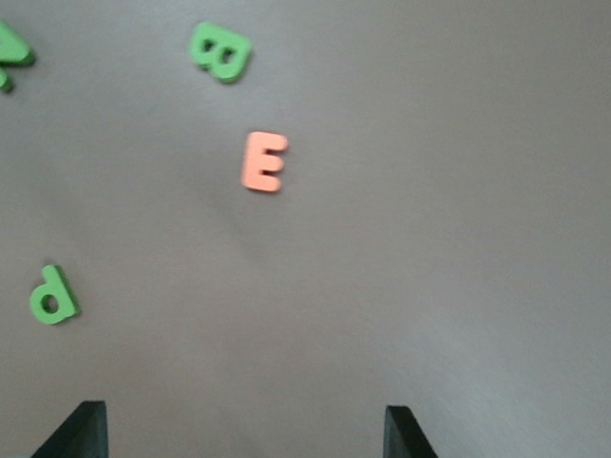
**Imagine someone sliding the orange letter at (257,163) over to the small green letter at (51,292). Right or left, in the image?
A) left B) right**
A

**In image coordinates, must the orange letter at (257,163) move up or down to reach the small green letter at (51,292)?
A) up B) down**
B

